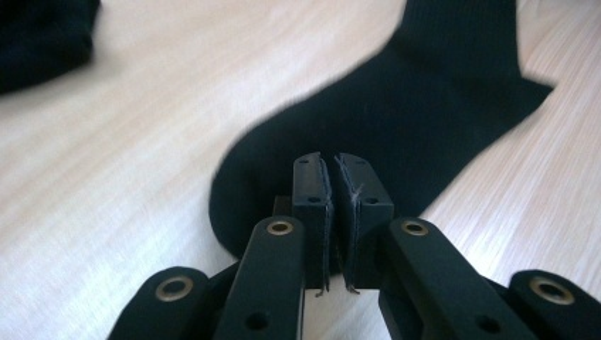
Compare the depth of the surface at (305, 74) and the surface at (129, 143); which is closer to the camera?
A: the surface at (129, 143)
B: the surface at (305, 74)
A
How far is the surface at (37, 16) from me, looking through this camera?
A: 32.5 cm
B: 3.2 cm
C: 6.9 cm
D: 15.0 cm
D
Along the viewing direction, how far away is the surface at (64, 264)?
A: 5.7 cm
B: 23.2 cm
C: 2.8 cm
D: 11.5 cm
D
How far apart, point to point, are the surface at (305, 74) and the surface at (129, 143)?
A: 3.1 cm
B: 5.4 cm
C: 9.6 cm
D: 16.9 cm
C
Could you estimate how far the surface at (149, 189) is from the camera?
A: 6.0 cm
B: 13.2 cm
B
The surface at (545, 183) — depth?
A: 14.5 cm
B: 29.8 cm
A
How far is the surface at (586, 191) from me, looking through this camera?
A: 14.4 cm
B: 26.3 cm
A
